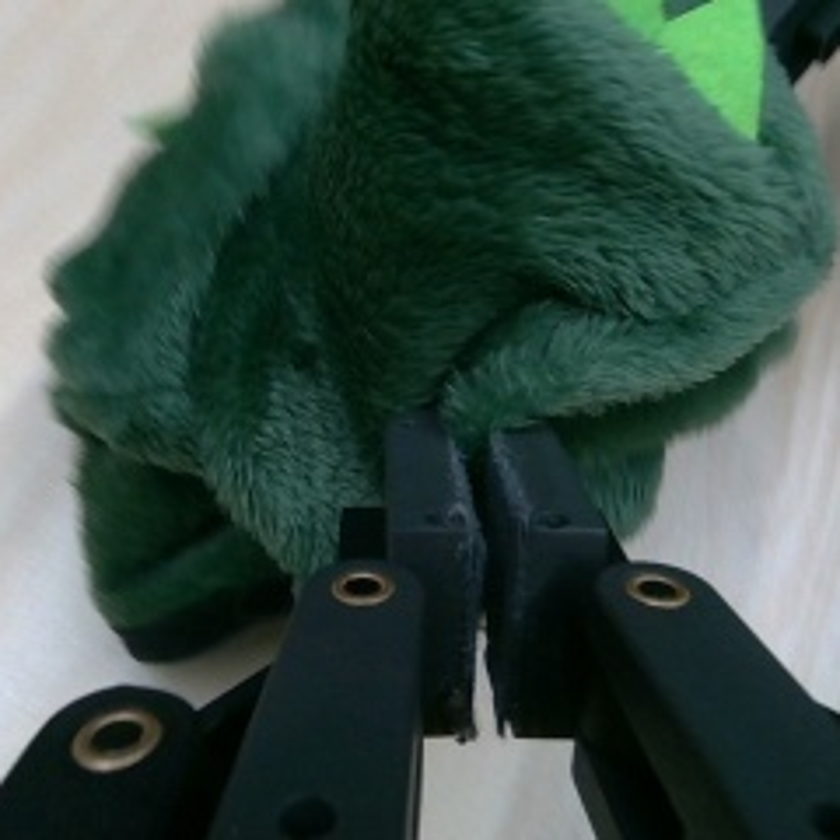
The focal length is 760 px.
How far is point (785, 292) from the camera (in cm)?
9.0
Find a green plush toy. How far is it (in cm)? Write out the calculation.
Position in the image: (474, 208)
Endpoints: (56, 377), (818, 164)
Size in the image = sqrt((818 - 56)**2 + (377 - 164)**2) = 791 px
True size ~ 10.4 cm
Distance = focal length * true size / size in the image = 760 * 10.4 / 791 = 10.0 cm
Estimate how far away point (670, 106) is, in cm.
8.6
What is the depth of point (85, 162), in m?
0.214
